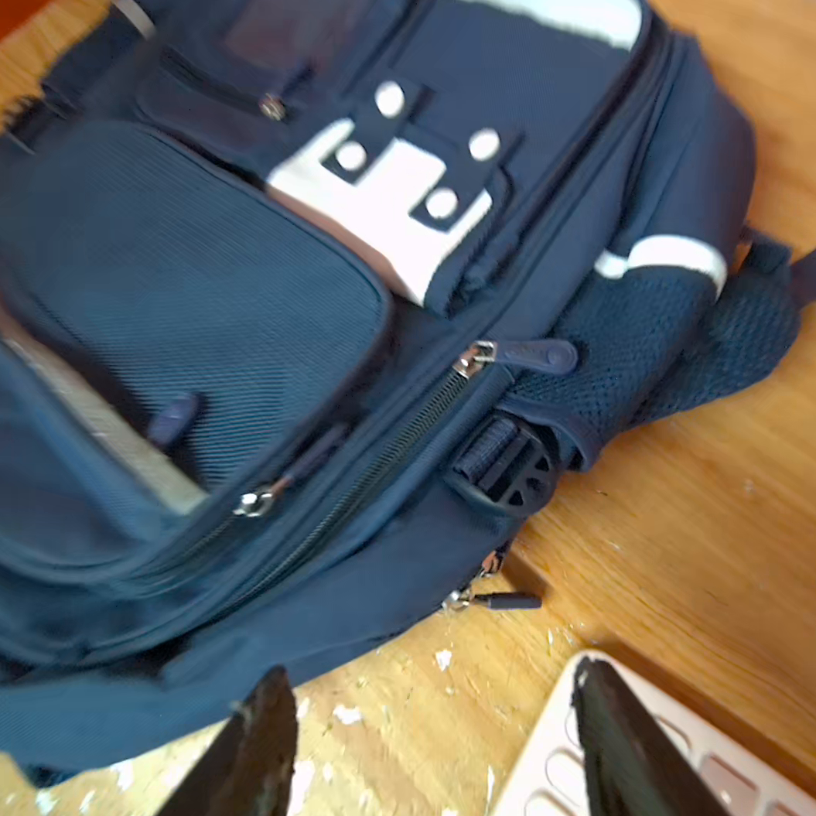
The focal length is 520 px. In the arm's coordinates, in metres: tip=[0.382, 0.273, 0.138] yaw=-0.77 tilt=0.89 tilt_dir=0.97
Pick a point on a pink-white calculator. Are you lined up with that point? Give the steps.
Pink-white calculator: at (534, 813)
Where the gripper would land if it went straight down: (499, 655)
Error right in the picture ≈ 0.011 m
Error up in the picture ≈ -0.043 m
Picture right, in the arm's axes = (cos(yaw), sin(yaw)) = (cos(-0.77), sin(-0.77)) = (0.718, -0.696)
Picture up, in the arm's axes = (-sin(yaw), cos(yaw)) = (0.696, 0.718)
Move = error right × picture right + error up × picture up = 0.011 × (0.718, -0.696) + (-0.043) × (0.696, 0.718) = (-0.022, -0.039) m
Target = tip + move = (0.382, 0.273) + (-0.022, -0.039) = (0.360, 0.234) m
Distance to move = √((-0.022)² + (-0.039)²) = 0.045 m
Lined up (within 0.02 m)? 0.045 ≥ 0.02, so no
